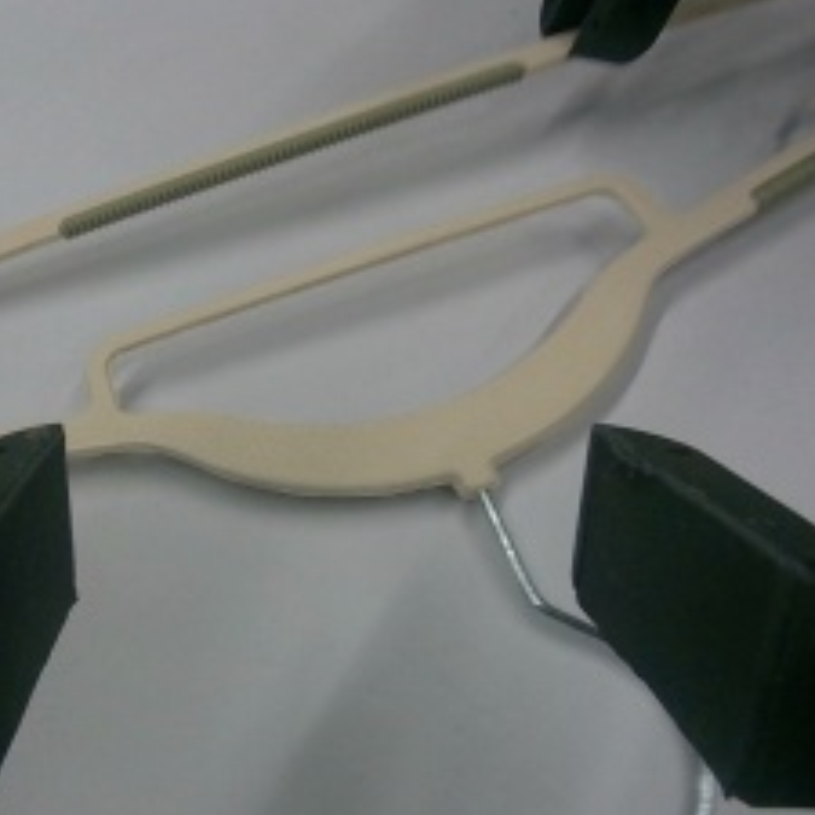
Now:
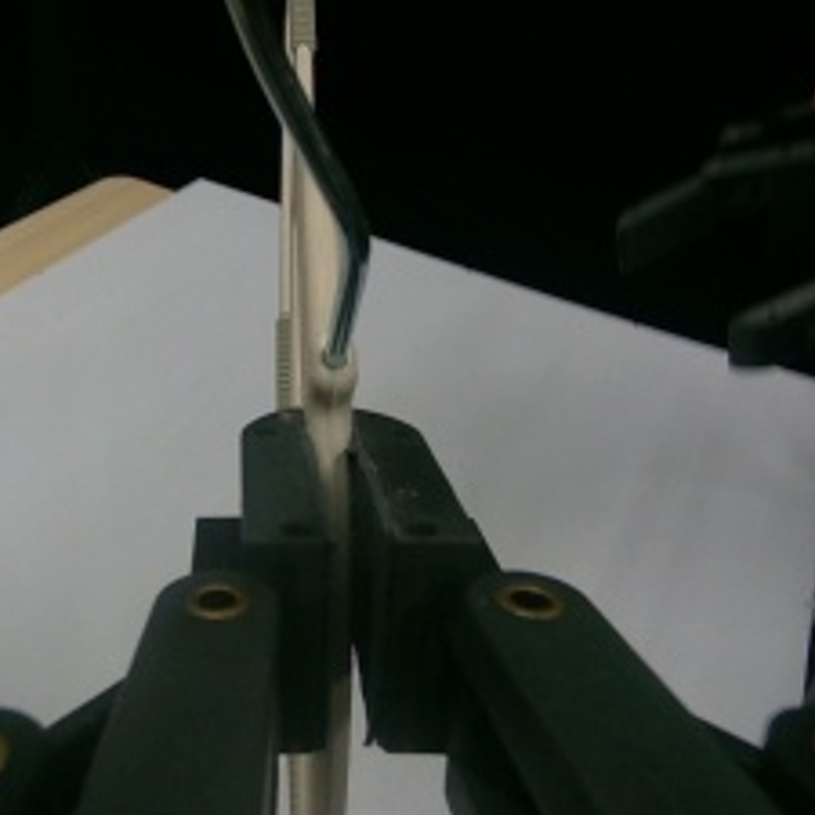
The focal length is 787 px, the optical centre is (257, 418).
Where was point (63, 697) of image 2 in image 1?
out of view
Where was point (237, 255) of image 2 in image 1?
out of view
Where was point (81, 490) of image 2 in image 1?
[20, 117]
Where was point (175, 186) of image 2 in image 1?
out of view
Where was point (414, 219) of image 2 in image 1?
out of view
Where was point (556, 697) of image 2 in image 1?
on the gripper
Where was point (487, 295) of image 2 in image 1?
out of view
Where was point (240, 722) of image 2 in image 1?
on the gripper
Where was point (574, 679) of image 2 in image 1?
on the gripper
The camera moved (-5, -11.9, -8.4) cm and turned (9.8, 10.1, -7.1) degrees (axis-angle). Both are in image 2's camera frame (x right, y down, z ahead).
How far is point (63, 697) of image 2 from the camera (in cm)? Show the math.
In image 1: out of view, so can't triangulate
Depth by eye ≈ 31.2 cm
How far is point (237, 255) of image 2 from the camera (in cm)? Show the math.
In image 1: out of view, so can't triangulate
Depth by eye ≈ 58.5 cm
